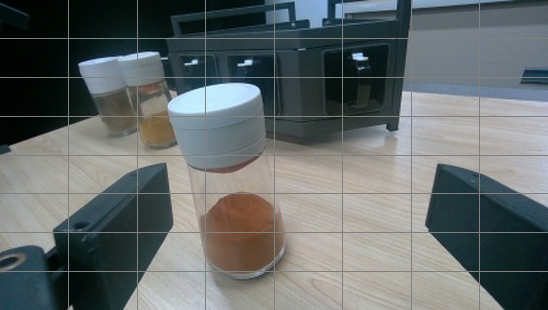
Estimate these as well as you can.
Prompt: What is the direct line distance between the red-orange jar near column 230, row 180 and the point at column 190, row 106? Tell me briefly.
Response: Just about 6 cm.

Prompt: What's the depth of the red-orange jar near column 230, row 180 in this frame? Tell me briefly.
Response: That's 19 cm.

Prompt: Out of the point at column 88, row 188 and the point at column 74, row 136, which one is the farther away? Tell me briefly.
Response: The point at column 74, row 136 is deeper.

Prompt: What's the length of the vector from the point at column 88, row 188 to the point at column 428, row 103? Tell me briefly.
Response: Roughly 60 cm in a straight line.

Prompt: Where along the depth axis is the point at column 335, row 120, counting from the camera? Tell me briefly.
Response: Close to 41 cm.

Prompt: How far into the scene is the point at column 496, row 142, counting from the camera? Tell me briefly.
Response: Around 38 cm.

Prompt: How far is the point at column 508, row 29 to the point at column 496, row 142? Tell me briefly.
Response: ~129 cm

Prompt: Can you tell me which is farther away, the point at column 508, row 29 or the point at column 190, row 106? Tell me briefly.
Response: The point at column 508, row 29 is the more distant one.

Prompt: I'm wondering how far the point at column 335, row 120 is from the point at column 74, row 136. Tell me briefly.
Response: Just about 55 cm.

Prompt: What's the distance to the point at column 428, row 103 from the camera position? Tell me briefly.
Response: 54 cm, roughly.

